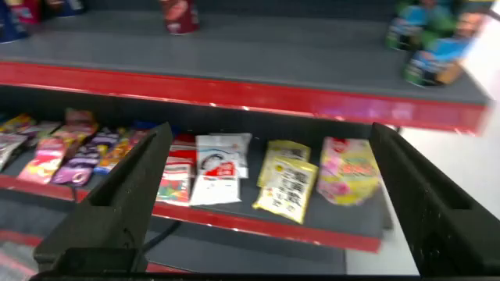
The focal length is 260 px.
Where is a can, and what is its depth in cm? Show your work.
Pixel: (177, 26)
Endpoints: (164, 18), (197, 14)
Span in pixels = √((197 − 164)² + (18 − 14)²) = 33 px
Physical span ≈ 6.3 cm
Distance = focal length × physical span ÷ span in pixels = 260 × 6.3 ÷ 33 = 49.6 cm
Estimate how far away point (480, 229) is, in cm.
7.0
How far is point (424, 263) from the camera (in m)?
0.086
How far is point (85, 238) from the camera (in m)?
0.068
